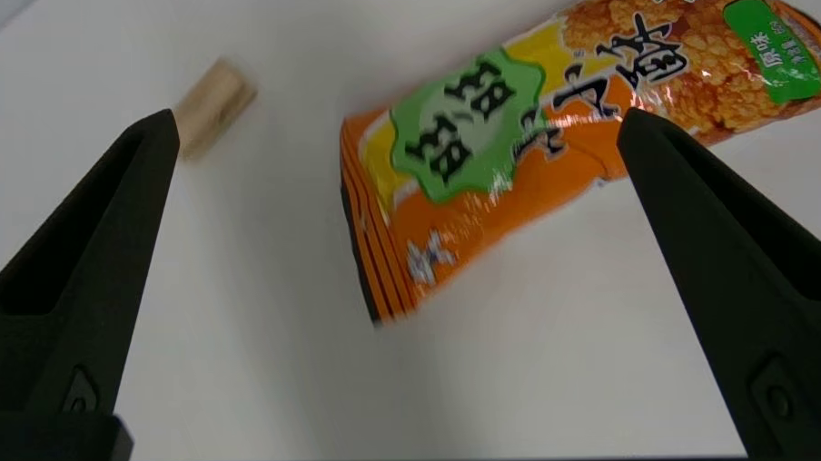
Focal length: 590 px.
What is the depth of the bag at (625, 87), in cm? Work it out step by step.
Actual span: about 20.6 cm
Edges: (346, 218), (795, 8)
Apparent span = sqrt((795 - 346)^2 + (218 - 8)^2) = 496 px
Distance from the camera = focal length * actual span / apparent span = 590 * 20.6 / 496 = 24.5 cm
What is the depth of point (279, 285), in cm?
32.3
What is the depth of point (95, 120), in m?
0.413
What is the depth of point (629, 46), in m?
0.233
